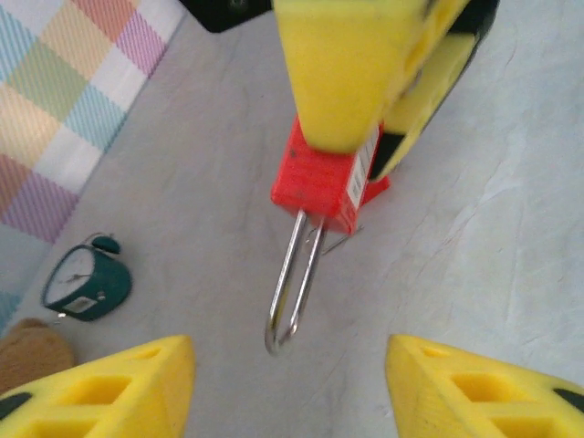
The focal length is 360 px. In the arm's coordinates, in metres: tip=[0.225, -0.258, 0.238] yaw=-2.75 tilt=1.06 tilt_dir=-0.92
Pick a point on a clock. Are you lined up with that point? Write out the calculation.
Clock: pixel (88, 285)
Where the gripper would land if lowered straight down: (414, 408)
Offset right in the image ≈ -0.319 m
Offset up in the image ≈ 0.131 m
Image right, in the arm's axes = (cos(yaw), sin(yaw)) = (cos(-2.75), sin(-2.75)) = (-0.924, -0.382)
Image up, in the arm's axes = (-sin(yaw), cos(yaw)) = (0.382, -0.924)
Move = offset right × image right + offset up × image up = -0.319 × (-0.924, -0.382) + 0.131 × (0.382, -0.924) = (0.345, 0.001) m
Goal = tip + move = (0.225, -0.258) + (0.345, 0.001) = (0.570, -0.257) m
Length of the move = √(0.345² + 0.001²) = 0.345 m
Lined up (within 0.02 m)? 0.345 ≥ 0.02, so no
